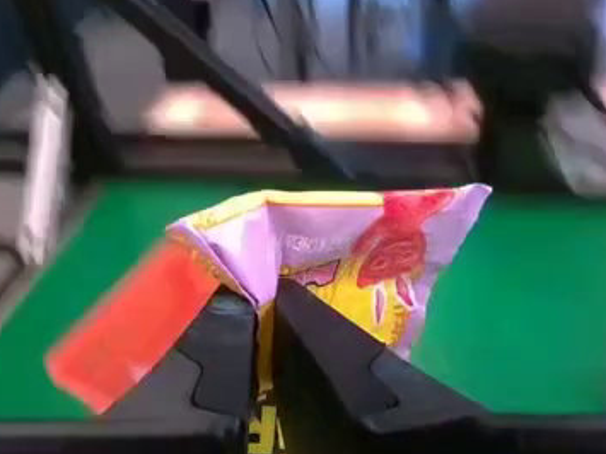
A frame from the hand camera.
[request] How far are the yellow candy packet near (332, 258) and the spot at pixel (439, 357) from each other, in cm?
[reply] 25.4 centimeters
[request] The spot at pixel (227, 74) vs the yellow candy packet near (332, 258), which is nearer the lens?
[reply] The yellow candy packet near (332, 258)
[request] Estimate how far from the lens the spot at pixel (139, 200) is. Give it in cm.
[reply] 47.9 centimeters
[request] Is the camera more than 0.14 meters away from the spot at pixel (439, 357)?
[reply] Yes
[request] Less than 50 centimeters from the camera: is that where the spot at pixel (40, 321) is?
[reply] Yes
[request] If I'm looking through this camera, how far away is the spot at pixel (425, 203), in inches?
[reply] 4.3 inches
